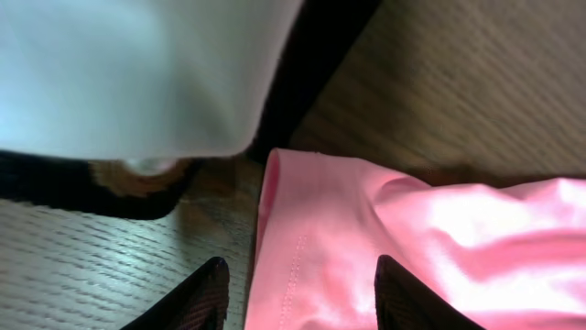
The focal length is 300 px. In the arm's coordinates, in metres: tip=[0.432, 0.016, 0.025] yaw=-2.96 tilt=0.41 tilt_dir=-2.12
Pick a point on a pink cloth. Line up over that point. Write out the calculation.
Pink cloth: at (489, 242)
Spot straight below the gripper: (272, 234)
Error right in the image ≈ 0.112 m
Error up in the image ≈ -0.014 m
Image right, in the arm's axes = (cos(yaw), sin(yaw)) = (cos(-2.96), sin(-2.96)) = (-0.984, -0.181)
Image up, in the arm's axes = (-sin(yaw), cos(yaw)) = (0.181, -0.984)
Move = error right × image right + error up × image up = 0.112 × (-0.984, -0.181) + (-0.014) × (0.181, -0.984) = (-0.113, -0.006) m
Goal = tip + move = (0.432, 0.016) + (-0.113, -0.006) = (0.319, 0.010) m
Length of the move = √((-0.113)² + (-0.006)²) = 0.113 m
Lined up before the move (within 0.02 m)? 0.113 ≥ 0.02, so no
